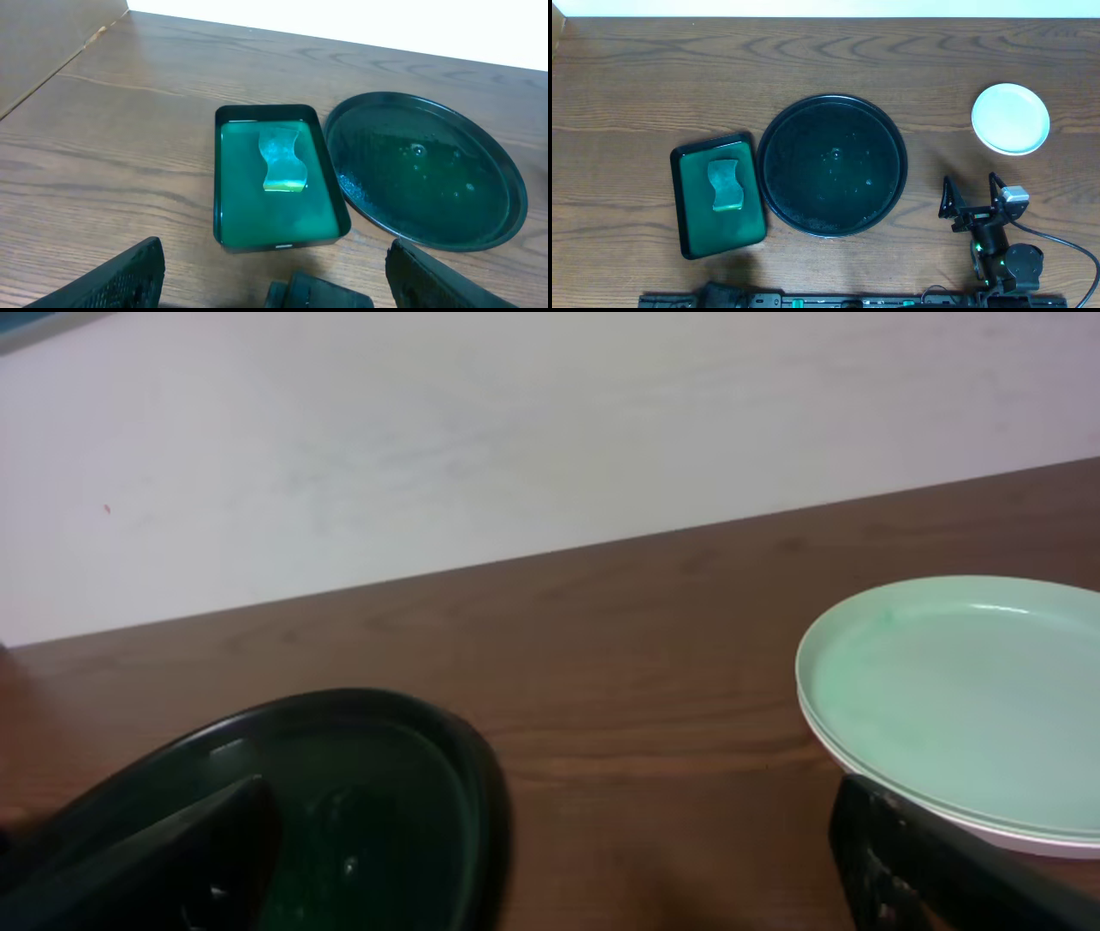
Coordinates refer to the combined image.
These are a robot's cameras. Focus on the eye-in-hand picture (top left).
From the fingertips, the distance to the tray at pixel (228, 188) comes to 35.2 cm.
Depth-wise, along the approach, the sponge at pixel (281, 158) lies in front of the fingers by 33.7 cm.
